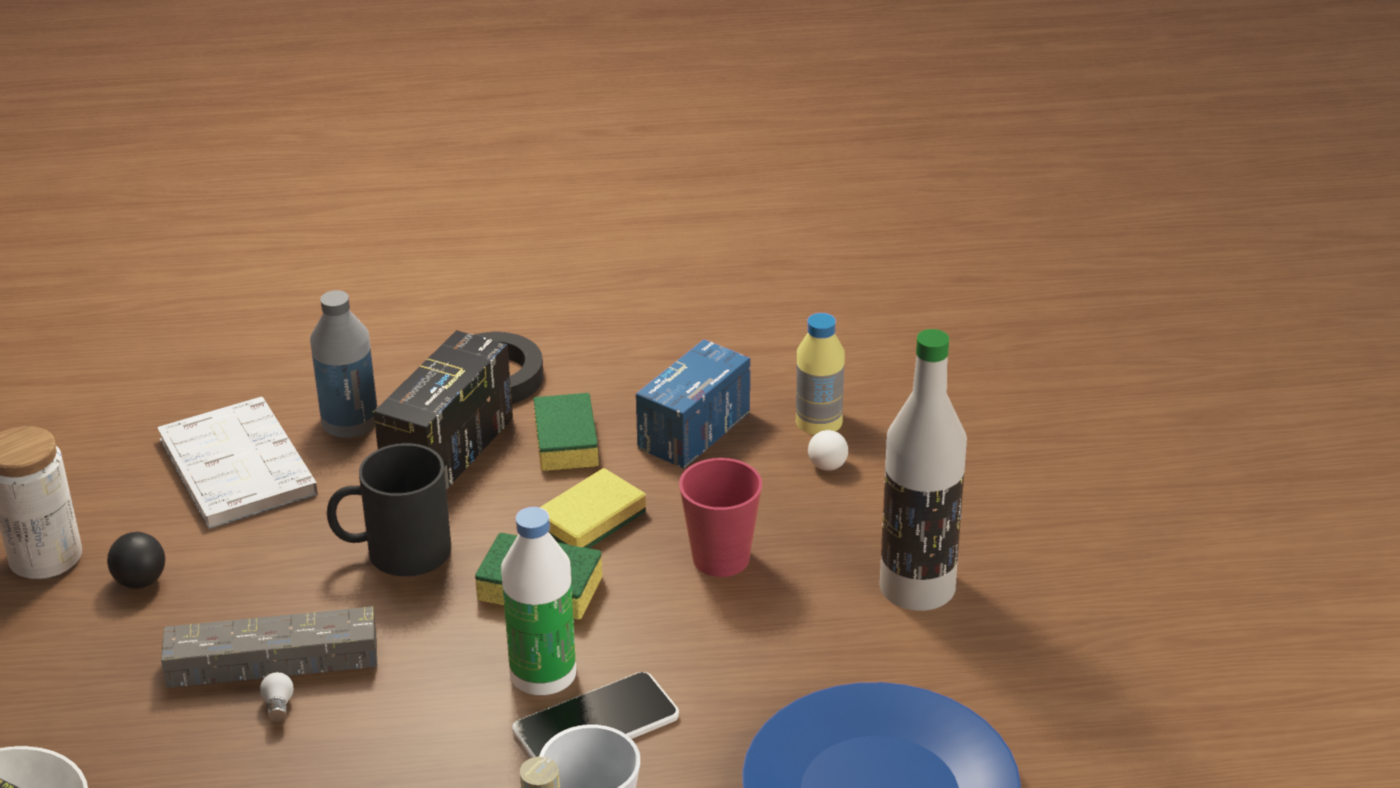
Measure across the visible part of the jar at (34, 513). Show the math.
True span ≈ 15.8 cm
Edge pixels: (16, 427), (49, 577)
Span in pixels = sqrt((49 - 16)^2 + (577 - 427)^2) = 154 px
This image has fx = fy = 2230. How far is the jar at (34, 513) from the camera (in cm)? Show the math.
Distance from the camera = focal length * true span / span in pixels = 2230 * 15.8 / 154 = 228.8 cm
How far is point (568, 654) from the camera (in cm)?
210.3
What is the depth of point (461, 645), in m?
2.171
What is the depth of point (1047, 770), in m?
2.027
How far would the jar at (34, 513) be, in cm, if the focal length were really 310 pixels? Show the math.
Distance from the camera = focal length * true span / span in pixels = 310 * 15.8 / 154 = 31.8 cm
